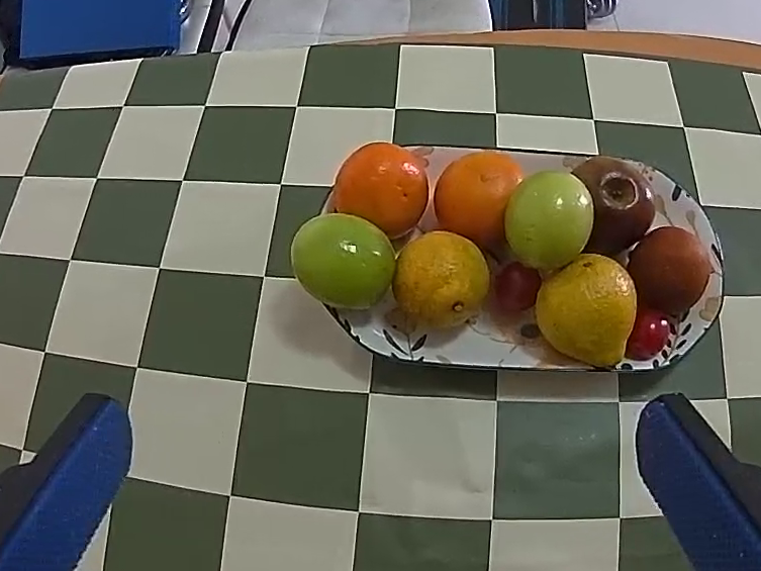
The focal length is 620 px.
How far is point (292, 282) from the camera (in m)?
0.430
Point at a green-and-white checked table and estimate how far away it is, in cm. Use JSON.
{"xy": [276, 501], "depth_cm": 35.5}
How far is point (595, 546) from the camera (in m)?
0.328
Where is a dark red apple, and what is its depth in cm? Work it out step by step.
Pixel: (620, 205)
Edges: (607, 157), (626, 248)
Span in the image = sqrt((626 - 607)**2 + (248 - 157)**2) = 93 px
True span ~ 6.1 cm
Depth = focal length * true span / span in the image = 620 * 6.1 / 93 = 40.7 cm
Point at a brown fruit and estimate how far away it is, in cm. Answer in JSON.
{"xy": [672, 269], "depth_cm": 35.5}
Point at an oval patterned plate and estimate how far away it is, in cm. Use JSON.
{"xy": [707, 304], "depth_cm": 37.5}
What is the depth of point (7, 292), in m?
0.435
